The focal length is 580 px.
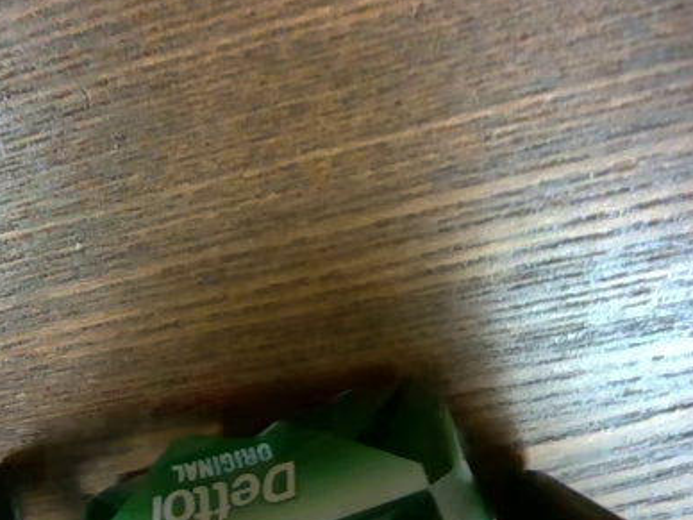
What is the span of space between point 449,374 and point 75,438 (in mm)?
59

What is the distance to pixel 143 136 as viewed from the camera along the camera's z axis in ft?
0.236

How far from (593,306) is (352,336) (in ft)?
0.114

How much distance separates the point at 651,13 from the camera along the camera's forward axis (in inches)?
2.94

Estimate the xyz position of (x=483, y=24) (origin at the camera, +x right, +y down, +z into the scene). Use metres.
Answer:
(0.016, -0.028, 0.073)

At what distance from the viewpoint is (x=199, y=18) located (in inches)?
2.69

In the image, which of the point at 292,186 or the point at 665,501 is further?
the point at 665,501

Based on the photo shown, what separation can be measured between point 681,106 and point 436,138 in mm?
31

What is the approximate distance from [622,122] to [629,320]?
29mm

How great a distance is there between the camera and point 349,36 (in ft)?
0.233

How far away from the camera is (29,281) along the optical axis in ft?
0.252

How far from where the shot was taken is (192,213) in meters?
0.076

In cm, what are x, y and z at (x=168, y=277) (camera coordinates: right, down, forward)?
(-2.5, 0.2, 7.9)

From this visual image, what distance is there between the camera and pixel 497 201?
0.265 feet

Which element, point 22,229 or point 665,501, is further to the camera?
point 665,501

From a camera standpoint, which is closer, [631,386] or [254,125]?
[254,125]

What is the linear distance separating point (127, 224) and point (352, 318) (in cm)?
3.4

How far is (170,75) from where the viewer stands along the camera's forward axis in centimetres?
7.0

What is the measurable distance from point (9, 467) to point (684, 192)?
10.5cm

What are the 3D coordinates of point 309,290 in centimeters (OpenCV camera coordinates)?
(-0.5, 0.4, 8.2)

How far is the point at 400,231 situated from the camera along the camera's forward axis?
81 mm
